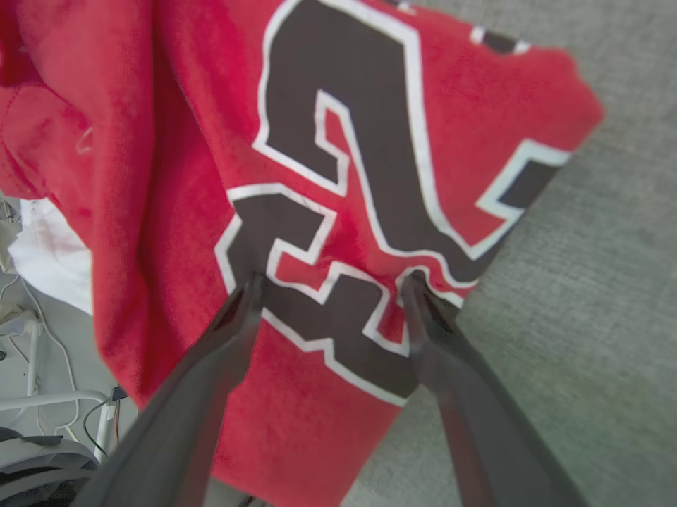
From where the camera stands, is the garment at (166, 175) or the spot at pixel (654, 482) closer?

the spot at pixel (654, 482)

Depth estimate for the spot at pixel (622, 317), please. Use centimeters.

7.6 cm

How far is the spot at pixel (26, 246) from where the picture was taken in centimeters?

14.6 cm

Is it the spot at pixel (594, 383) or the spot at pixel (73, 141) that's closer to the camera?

the spot at pixel (594, 383)

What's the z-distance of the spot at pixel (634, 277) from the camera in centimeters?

7.3 cm

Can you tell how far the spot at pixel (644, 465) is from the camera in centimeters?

7.9 cm

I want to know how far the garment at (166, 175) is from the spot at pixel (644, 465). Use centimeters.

15.4 cm

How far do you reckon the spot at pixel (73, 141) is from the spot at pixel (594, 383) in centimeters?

18.2 cm

